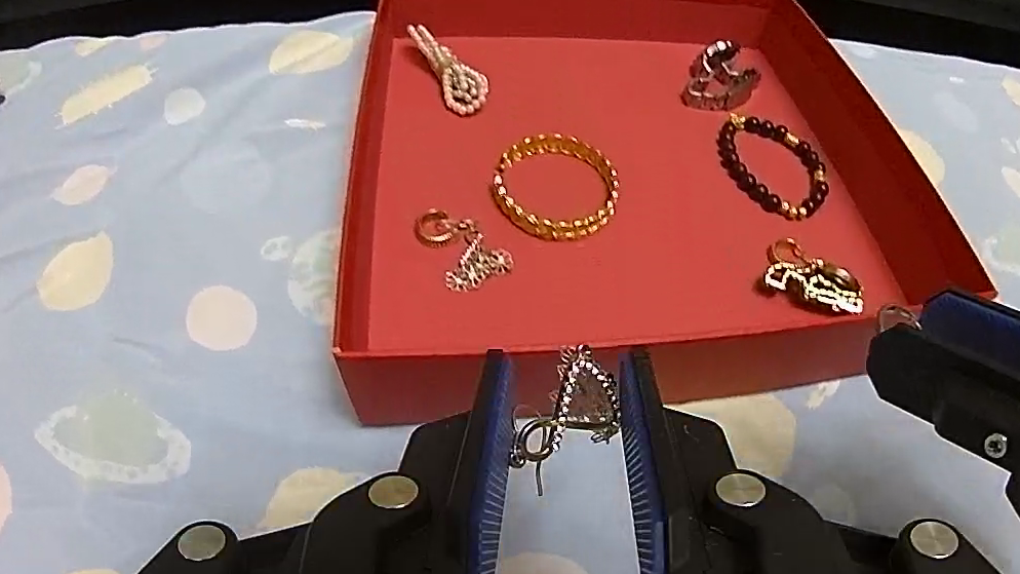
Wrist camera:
If an object sitting exactly at the photo's centre swapped places with the silver watch, which way would the silver watch move, right or left?
a) right
b) left
=> b
Sorting detections by x descending, would the silver watch come before or after an object sitting exactly at the image centre?
a) before
b) after
=> a
With depth measured from the camera, does `depth(the silver watch) > depth(the silver drop earring)` hold?
a) no
b) yes
=> b
